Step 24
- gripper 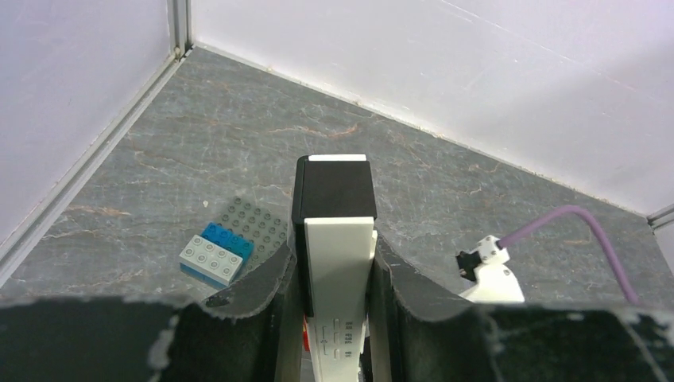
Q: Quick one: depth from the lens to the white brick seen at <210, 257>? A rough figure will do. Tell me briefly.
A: It's about 16 inches away.
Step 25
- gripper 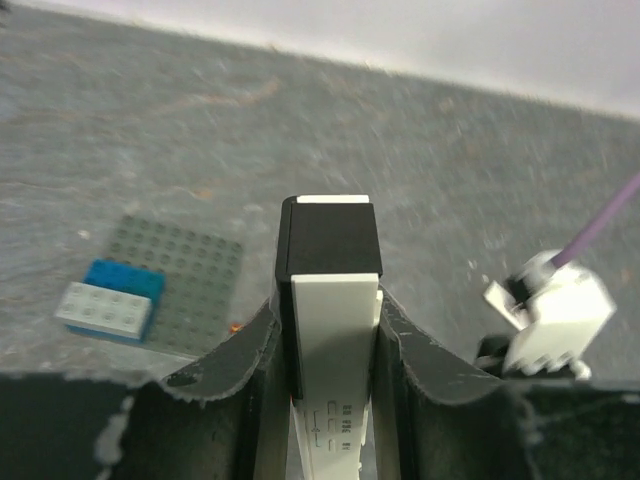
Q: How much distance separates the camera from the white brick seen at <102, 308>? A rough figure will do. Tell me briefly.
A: Maybe 14 inches.
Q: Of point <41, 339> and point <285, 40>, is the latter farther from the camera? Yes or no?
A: Yes.
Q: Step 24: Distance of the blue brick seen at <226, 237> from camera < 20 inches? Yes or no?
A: Yes.
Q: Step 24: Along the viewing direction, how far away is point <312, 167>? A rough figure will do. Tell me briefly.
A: The depth is 4 inches.
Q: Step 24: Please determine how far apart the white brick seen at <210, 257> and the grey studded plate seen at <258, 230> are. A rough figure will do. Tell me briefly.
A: Straight line: 4 inches.
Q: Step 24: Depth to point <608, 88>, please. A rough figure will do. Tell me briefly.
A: Around 25 inches.
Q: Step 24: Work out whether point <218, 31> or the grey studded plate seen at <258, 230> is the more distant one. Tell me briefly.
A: It would be point <218, 31>.
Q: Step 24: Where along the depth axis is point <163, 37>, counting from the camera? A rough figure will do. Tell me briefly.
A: Close to 25 inches.
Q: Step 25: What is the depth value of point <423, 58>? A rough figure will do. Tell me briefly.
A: Roughly 27 inches from the viewpoint.
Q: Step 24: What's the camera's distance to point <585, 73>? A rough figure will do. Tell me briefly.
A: 25 inches or so.
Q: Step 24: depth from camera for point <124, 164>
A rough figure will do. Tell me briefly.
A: Depth: 19 inches.
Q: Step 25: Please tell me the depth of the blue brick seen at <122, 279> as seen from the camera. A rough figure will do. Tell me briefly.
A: Roughly 16 inches.
